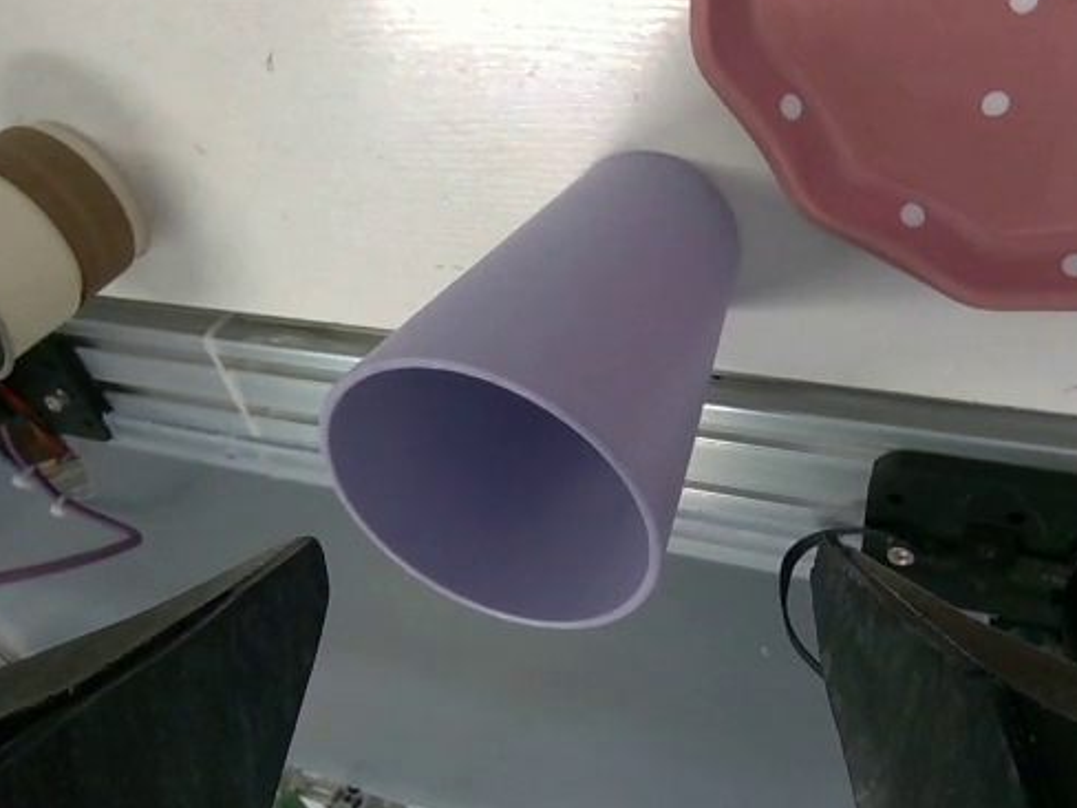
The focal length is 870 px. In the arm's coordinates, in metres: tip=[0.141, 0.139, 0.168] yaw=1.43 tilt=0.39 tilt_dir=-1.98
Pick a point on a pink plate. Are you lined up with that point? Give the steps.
Pink plate: pixel (1036, 115)
Where the gripper would land: (781, 164)
Gap right in the image ~ 0.063 m
Gap up in the image ~ 0.027 m
Image right, in the arm's axes = (cos(yaw), sin(yaw)) = (cos(1.43), sin(1.43)) = (0.140, 0.990)
Image up, in the arm's axes = (-sin(yaw), cos(yaw)) = (-0.990, 0.140)
Move = gap right * image right + gap up * image up = 0.063 * (0.140, 0.990) + 0.027 * (-0.990, 0.140) = (-0.018, 0.066) m
Target = tip + move = (0.141, 0.139) + (-0.018, 0.066) = (0.123, 0.205) m
Length of the move = sqrt((-0.018)**2 + 0.066**2) = 0.068 m
Lined up (within 0.02 m)? 0.068 >= 0.02, so no
